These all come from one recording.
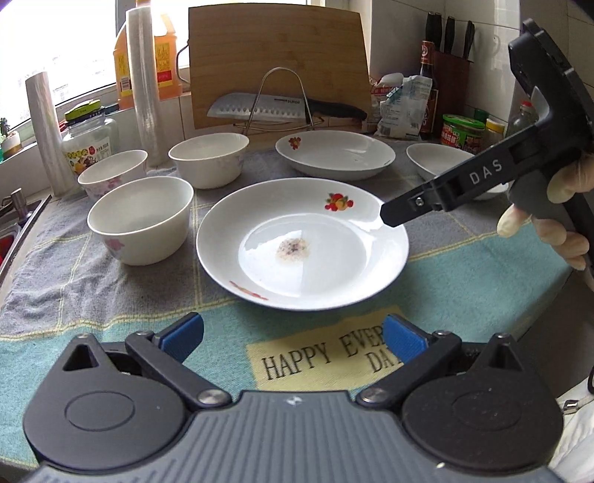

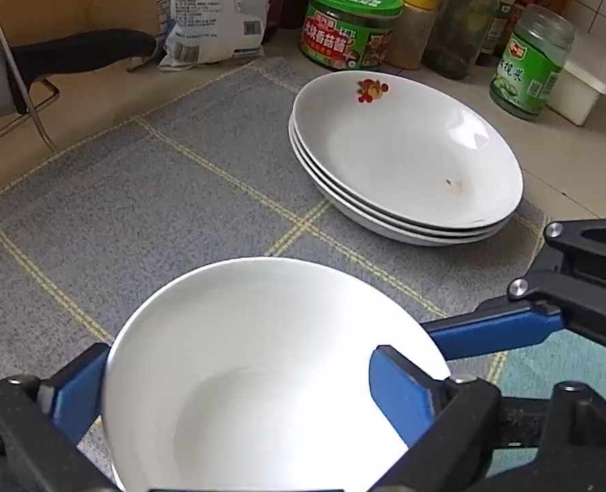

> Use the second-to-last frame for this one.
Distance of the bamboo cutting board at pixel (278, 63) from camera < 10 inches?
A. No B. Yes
A.
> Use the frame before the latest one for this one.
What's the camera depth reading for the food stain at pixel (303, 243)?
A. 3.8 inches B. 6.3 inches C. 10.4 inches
C.
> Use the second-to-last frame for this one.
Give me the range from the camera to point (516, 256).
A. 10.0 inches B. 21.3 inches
A.
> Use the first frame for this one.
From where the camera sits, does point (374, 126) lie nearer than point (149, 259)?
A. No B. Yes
A.
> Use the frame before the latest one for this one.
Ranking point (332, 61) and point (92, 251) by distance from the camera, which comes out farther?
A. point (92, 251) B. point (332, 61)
B.
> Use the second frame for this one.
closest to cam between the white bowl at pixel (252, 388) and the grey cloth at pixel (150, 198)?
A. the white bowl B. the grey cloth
A.
